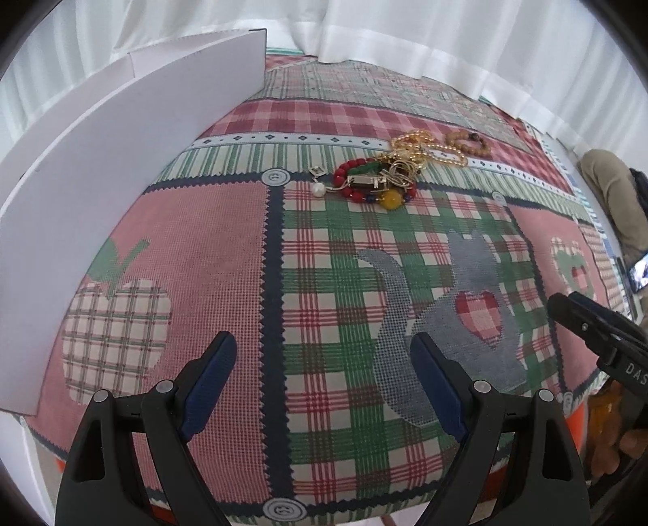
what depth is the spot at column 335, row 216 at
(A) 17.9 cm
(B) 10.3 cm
A
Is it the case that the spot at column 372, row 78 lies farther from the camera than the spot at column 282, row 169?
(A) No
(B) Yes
B
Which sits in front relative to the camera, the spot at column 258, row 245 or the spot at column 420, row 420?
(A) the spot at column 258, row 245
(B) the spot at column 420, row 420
B
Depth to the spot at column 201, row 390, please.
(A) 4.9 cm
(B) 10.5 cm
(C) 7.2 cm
C
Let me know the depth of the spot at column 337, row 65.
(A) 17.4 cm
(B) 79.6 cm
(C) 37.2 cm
C
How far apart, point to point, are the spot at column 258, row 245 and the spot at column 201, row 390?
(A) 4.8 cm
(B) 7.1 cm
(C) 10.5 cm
C
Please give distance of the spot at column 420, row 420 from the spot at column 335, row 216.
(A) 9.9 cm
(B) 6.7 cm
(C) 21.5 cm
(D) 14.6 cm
D
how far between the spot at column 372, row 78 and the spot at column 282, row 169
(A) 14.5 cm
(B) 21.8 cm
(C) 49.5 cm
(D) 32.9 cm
D
